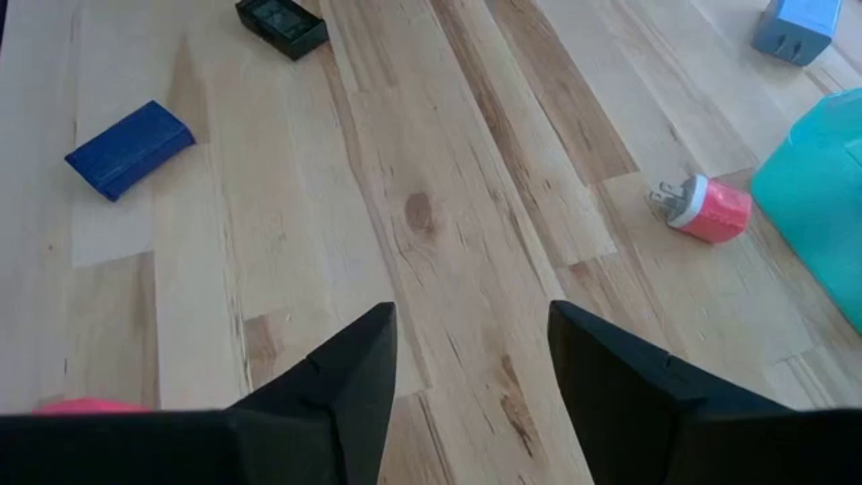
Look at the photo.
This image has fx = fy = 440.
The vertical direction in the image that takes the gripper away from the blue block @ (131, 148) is down.
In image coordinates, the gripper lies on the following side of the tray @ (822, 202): left.
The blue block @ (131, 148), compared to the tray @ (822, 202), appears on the left side in the image.
